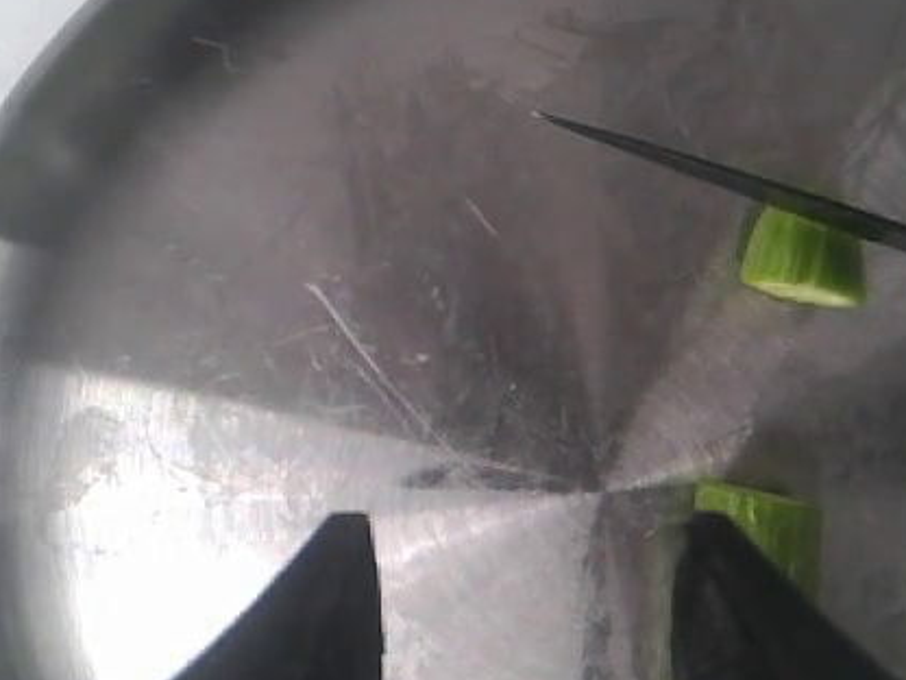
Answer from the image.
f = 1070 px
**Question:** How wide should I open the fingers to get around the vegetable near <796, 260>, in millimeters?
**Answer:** It measures about 15 millimeters.

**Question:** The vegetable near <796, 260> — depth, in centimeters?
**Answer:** Around 19.7 centimeters.

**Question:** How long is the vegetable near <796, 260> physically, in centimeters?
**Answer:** Probably 2.4 centimeters.

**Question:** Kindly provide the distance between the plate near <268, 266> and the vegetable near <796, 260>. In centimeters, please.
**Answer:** 9.9 centimeters or so.

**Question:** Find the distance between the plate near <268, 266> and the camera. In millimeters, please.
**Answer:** Depth: 205 millimeters.

